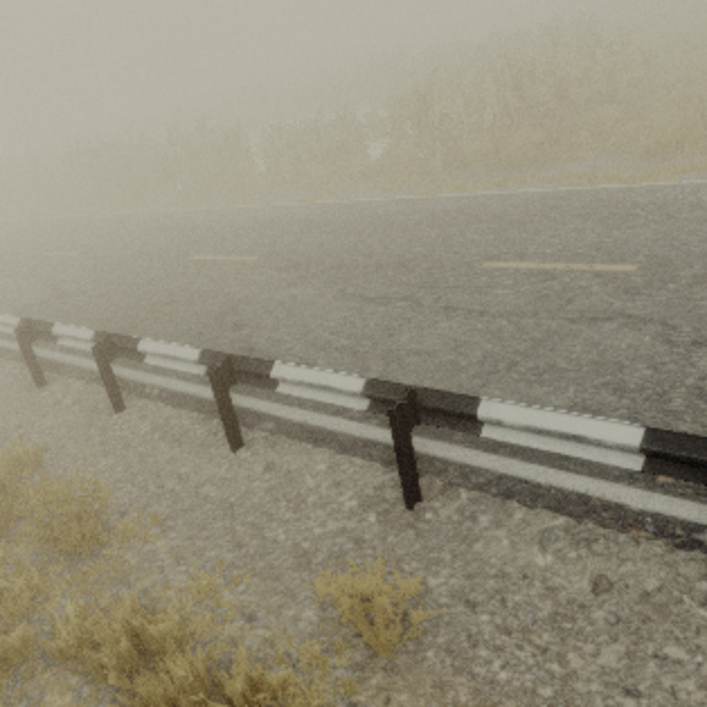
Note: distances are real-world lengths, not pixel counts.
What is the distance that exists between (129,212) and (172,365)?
1395 cm

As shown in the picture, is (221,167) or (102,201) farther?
(102,201)

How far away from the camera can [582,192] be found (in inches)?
465

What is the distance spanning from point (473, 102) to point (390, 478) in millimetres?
12940

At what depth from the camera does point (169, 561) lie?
17.6 feet

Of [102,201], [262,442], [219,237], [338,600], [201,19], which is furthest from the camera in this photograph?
[201,19]

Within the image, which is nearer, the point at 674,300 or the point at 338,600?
the point at 338,600

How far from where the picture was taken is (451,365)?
7100 millimetres

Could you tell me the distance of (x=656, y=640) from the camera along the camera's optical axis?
4.12 meters

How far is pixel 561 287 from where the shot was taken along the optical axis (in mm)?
8225

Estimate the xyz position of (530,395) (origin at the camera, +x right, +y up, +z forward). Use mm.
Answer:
(1419, -367, 6353)

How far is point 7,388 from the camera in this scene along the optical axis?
31.3ft

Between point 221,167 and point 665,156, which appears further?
point 221,167

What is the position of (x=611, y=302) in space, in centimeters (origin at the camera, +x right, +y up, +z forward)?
(243, 47, 762)

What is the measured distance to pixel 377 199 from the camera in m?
14.5

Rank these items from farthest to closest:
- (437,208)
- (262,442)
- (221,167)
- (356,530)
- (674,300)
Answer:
(221,167), (437,208), (674,300), (262,442), (356,530)

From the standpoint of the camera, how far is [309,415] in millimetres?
6836

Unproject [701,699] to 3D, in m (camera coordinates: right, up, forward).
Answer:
(1.67, -1.71, 3.76)

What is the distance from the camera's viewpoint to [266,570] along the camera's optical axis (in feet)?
16.8

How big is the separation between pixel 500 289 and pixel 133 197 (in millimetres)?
17551

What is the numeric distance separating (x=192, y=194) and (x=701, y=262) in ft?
49.7

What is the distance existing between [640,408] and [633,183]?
713 cm

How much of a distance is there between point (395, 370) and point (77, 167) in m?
20.9
